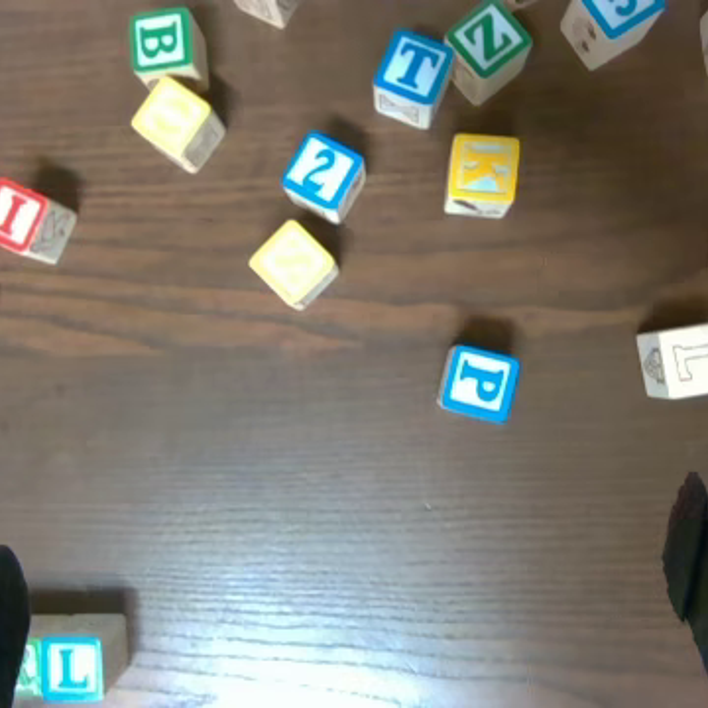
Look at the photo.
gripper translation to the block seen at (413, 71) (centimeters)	3.7 to the right / 6.7 up / 25.4 forward
